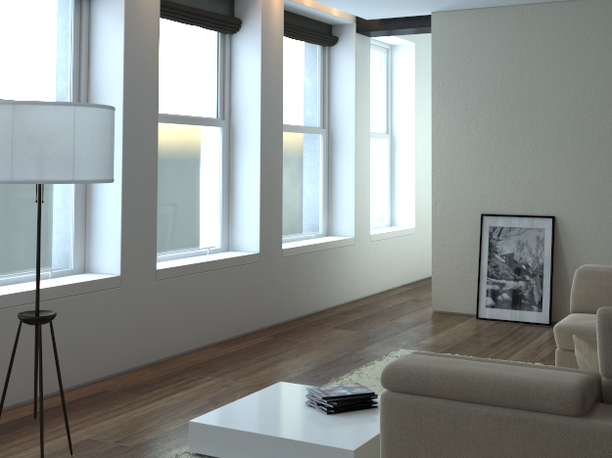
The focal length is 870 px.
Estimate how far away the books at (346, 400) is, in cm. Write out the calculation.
Opposite edges: (307, 398), (376, 398)
True size: about 36.6 cm
Apparent size = 376 - 307 = 69 px
Distance from the camera = focal length * true size / apparent size = 870 * 36.6 / 69 = 461.5 cm
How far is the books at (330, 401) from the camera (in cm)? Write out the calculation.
Opposite edges: (306, 397), (356, 402)
True size: about 26.6 cm
Apparent size = sqrt((356 - 306)^2 + (402 - 397)^2) = 50 px
Distance from the camera = focal length * true size / apparent size = 870 * 26.6 / 50 = 462.8 cm
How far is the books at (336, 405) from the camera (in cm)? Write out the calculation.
Opposite edges: (307, 404), (378, 402)
True size: about 37.0 cm
Apparent size = sqrt((378 - 307)^2 + (404 - 402)^2) = 71 px
Distance from the camera = focal length * true size / apparent size = 870 * 37.0 / 71 = 453.4 cm
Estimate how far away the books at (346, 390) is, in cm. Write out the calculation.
Opposite edges: (307, 393), (371, 390)
True size: about 33.7 cm
Apparent size = sqrt((371 - 307)^2 + (393 - 390)^2) = 64 px
Distance from the camera = focal length * true size / apparent size = 870 * 33.7 / 64 = 458.1 cm
